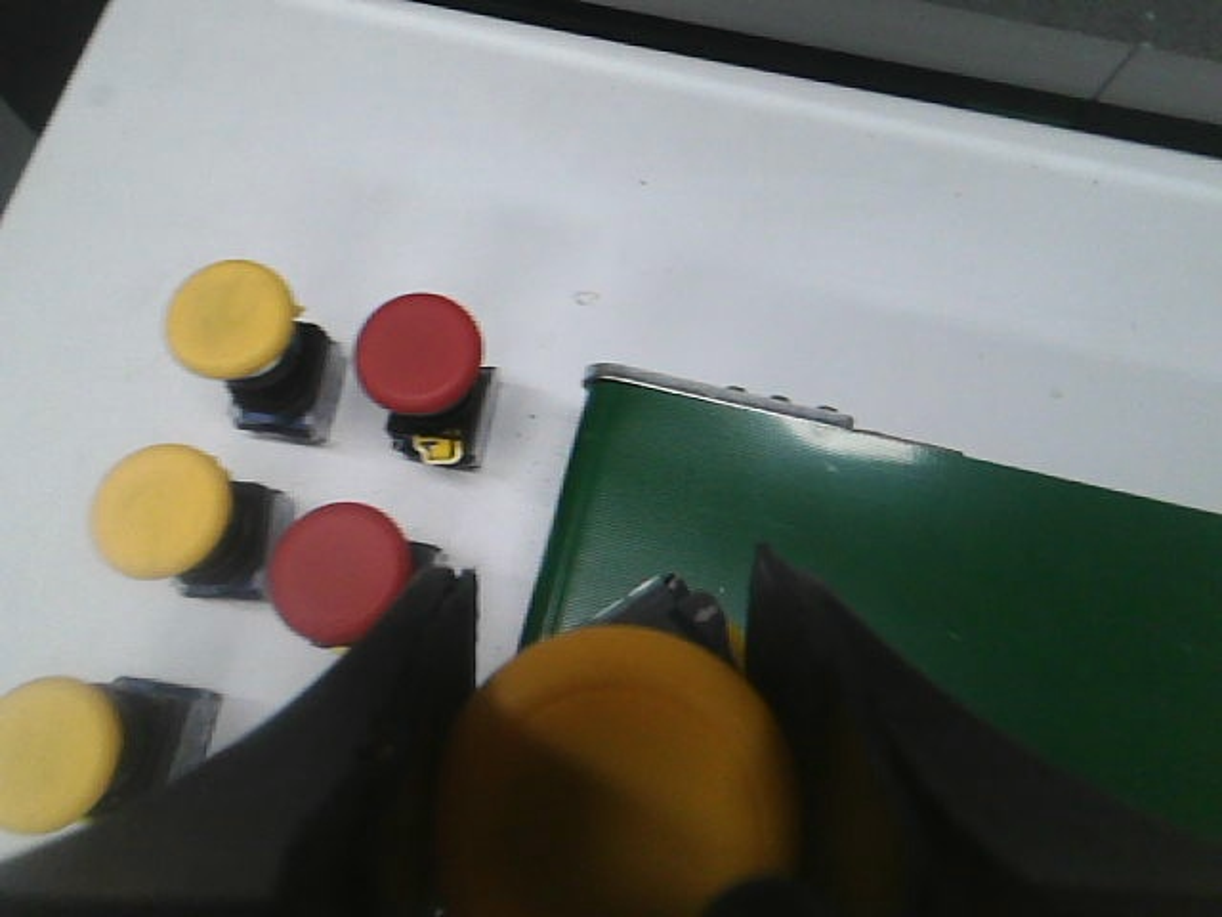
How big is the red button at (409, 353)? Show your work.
Real size ≈ 3.7 cm
Endpoints: (356, 353), (482, 353)
Size in pixels = 482 − 356 = 126 px
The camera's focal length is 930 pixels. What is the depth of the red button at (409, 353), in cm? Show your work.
Distance = focal length × real size / size in pixels = 930 × 3.7 / 126 = 27.3 cm
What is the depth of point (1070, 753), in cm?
24.9
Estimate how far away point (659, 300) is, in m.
0.360
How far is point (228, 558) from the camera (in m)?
0.291
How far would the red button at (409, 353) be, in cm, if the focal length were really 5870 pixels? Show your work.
Distance = focal length × real size / size in pixels = 5870 × 3.7 / 126 = 172.4 cm
